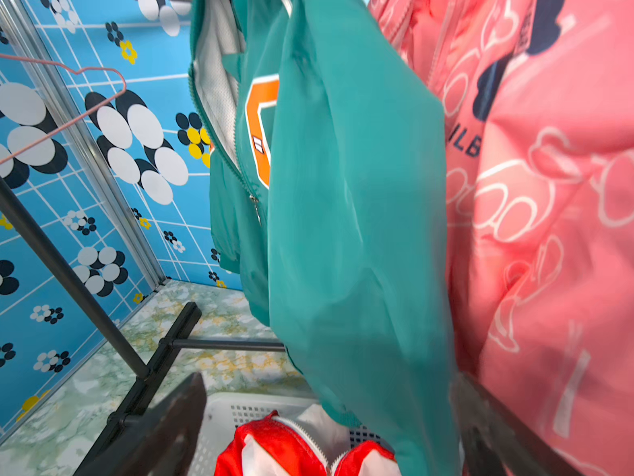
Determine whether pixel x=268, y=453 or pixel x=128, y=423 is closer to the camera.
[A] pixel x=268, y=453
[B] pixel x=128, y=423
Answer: A
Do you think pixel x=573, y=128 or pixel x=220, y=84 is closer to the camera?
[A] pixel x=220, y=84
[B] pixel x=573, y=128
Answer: B
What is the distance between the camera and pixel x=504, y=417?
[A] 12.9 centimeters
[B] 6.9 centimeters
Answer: B
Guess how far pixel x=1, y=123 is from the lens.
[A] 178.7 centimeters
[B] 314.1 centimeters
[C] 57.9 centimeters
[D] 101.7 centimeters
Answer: C
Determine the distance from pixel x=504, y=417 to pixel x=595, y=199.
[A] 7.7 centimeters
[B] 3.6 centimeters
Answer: A
